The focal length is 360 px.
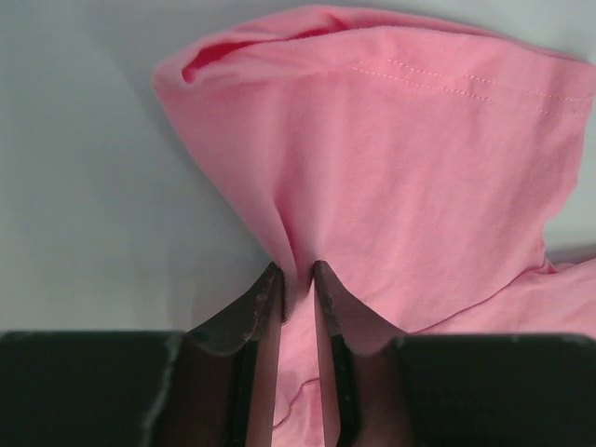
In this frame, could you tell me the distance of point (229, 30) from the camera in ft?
0.36

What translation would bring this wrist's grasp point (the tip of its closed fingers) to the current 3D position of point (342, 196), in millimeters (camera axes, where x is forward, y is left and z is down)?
(-6, -18, -29)

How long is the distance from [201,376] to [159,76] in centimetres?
9.8

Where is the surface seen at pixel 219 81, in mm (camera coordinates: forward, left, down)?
(115, 26, -45)

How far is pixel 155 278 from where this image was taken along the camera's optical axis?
5.32 inches

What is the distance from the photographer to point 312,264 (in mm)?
149

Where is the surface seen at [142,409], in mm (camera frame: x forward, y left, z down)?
(31, 14, 16)

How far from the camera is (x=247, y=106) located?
0.395 ft

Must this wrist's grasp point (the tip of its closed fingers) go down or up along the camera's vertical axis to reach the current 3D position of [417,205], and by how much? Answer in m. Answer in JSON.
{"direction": "up", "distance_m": 0.025}

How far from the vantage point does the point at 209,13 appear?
0.356 feet

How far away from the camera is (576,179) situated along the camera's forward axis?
17.0 centimetres

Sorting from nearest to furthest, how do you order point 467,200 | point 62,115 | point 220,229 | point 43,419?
point 43,419, point 62,115, point 220,229, point 467,200

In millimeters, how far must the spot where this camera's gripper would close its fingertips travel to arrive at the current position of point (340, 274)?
21

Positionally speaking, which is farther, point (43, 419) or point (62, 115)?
point (62, 115)

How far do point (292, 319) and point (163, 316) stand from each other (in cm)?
5.3

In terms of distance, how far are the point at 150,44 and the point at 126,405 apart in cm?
10.7

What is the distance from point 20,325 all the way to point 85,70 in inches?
3.61

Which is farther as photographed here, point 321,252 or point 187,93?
point 321,252

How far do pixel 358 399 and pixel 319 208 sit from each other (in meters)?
0.09

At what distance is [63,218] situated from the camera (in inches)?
4.66

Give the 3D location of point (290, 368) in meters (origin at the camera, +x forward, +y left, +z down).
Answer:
(0.163, 0.005, 0.065)

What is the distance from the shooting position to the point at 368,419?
0.158 ft

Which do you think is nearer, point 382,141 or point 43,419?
point 43,419

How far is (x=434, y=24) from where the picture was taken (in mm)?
128

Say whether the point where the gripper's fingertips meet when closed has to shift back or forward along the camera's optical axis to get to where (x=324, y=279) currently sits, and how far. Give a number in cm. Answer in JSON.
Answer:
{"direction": "back", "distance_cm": 3.0}

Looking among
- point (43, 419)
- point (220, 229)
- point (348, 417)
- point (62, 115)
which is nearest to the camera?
point (43, 419)
